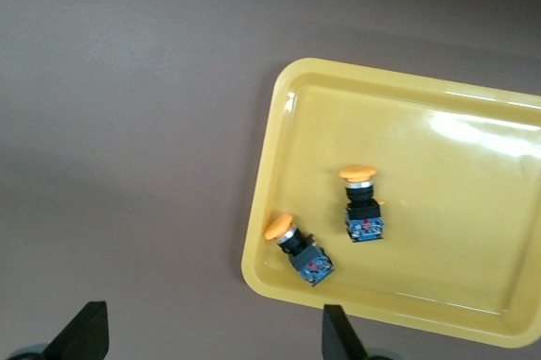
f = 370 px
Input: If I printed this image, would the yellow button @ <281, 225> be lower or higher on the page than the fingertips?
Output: higher
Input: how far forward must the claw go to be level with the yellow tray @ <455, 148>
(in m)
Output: 0.237 metres
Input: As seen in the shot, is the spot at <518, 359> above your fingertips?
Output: no
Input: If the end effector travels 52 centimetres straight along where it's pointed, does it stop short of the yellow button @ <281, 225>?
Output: no
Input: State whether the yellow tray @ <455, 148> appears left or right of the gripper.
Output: right
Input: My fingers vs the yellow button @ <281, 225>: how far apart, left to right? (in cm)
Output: right 5.5 centimetres
